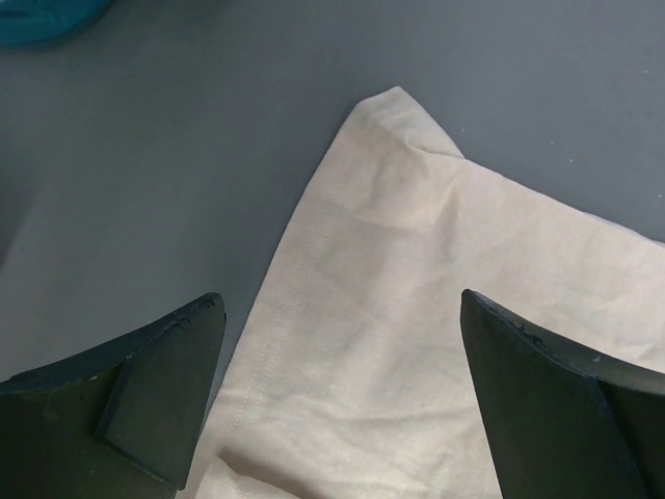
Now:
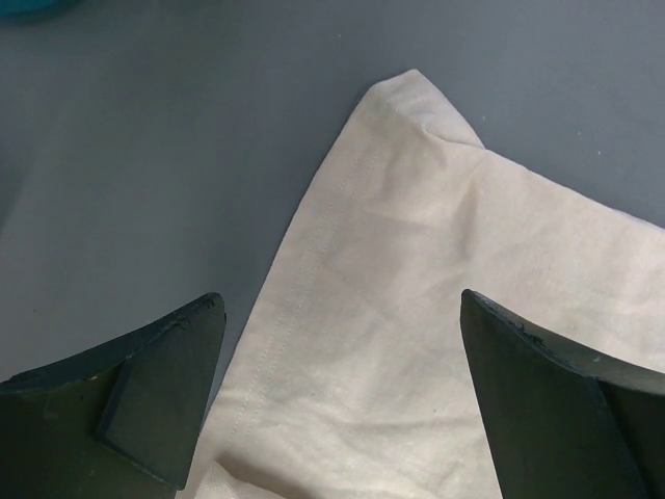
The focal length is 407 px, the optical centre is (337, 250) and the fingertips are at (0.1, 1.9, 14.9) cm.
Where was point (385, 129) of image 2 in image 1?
[371, 143]
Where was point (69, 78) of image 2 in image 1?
[78, 100]
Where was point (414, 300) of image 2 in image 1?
[401, 301]
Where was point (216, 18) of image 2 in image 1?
[216, 42]
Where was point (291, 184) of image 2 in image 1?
[285, 194]
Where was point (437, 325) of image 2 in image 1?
[424, 324]
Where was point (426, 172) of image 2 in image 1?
[410, 181]
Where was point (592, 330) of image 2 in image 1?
[569, 325]
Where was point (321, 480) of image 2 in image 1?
[318, 474]
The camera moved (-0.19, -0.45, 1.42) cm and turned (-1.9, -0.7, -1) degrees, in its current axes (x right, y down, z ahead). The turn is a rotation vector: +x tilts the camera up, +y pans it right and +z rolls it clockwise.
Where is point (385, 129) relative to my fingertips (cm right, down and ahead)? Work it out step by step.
Match in image 1: (371, 143)
Lens distortion: small
Without the rotation = (371, 143) rotated by (1.9, 0.7, 1) degrees = (378, 129)
Shift in x = 378 - 385 = -7 px, too small to triangulate
Depth by eye ~ 20.1 cm
Right of the camera = (x - centre x) * depth / focal length = (385 - 337) * 20.1 / 407 = 2.4 cm
Down from the camera = (y - centre y) * depth / focal length = (129 - 250) * 20.1 / 407 = -6.0 cm
Offset = (right, down, depth) - fingertips = (2.4, -6.0, 20.1) - (0.1, 1.9, 14.9) = (2.3, -7.9, 5.2) cm
Between the fingers? no
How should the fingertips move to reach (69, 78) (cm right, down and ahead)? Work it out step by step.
Match in image 1: (78, 100)
Lens distortion: small
Without the rotation = (78, 100) rotated by (1.9, 0.7, 1) degrees = (84, 81)
Shift in x = 84 - 69 = 15 px
Pixels from centre = 84 - 337 = -253 px
Depth = (focal length * move right - pixels from centre * move ahead) / shift = (407 * (-0.19) - (-253) * 1.42) / 15 = (-77.33 - (-359.26)) / 15 = 281.93 / 15 = 18.8 cm
Right of the camera ~ -12.6 cm
Down from the camera ~ -8.0 cm
Offset = (right, down, depth) - fingertips = (-12.6, -8.0, 18.8) - (0.1, 1.9, 14.9) = (-12.7, -9.9, 3.9) cm
Between the fingers? no
